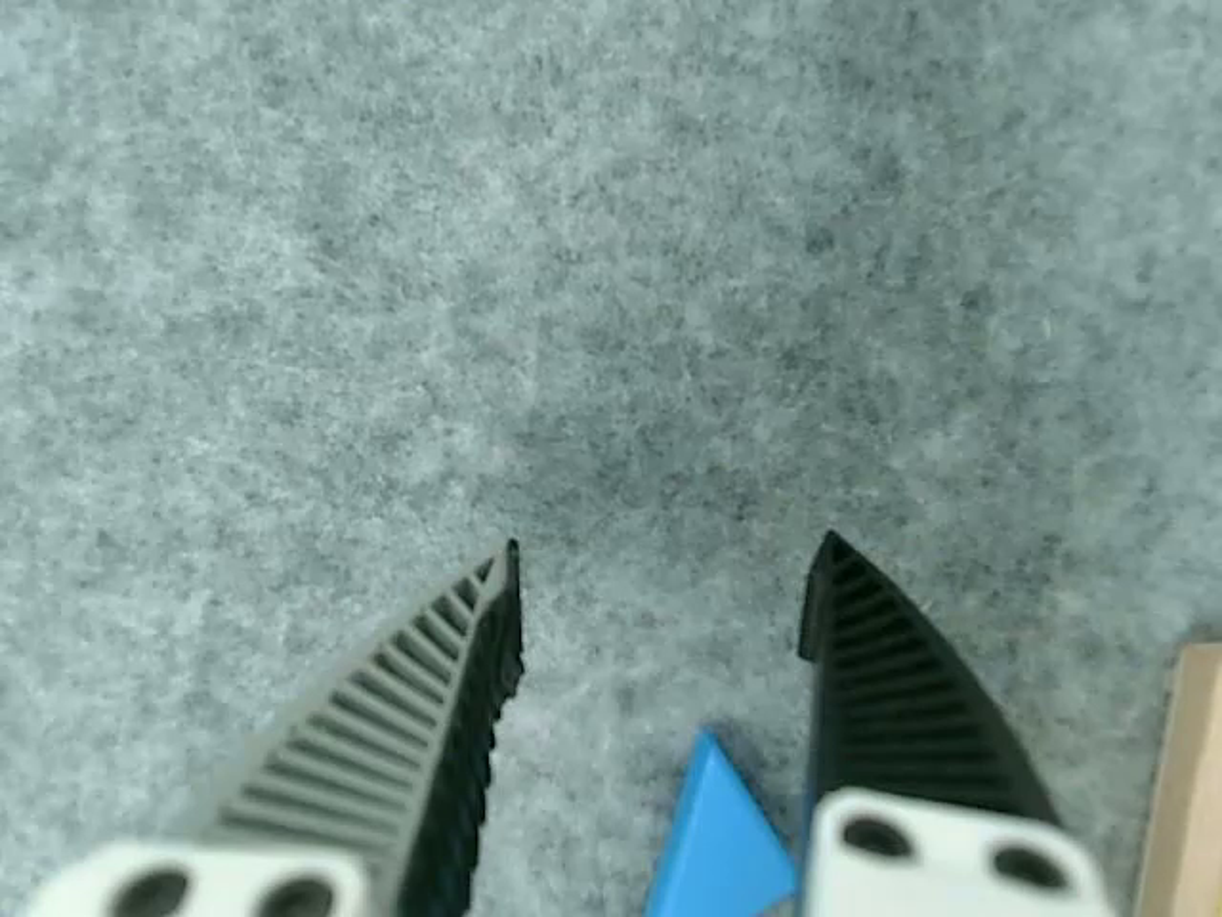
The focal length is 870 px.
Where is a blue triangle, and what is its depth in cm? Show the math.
Pixel: (728, 868)
Edges: (675, 823), (787, 857)
Size in the image = sqrt((787 - 675)^2 + (857 - 823)^2) = 117 px
Actual size: about 1.9 cm
Depth = focal length * actual size / size in the image = 870 * 1.9 / 117 = 14.1 cm
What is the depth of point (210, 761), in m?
0.140
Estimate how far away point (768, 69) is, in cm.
13.3
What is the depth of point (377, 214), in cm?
13.0
